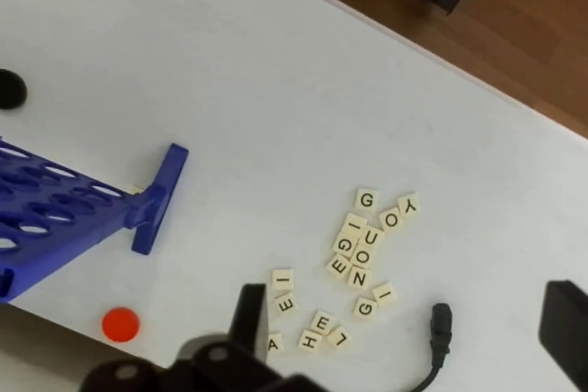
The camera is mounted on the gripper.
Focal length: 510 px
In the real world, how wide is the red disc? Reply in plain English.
1.4 inches wide.

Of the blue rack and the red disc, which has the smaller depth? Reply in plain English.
Pretty sure it's the blue rack.

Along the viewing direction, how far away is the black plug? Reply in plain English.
Roughly 18.4 inches.

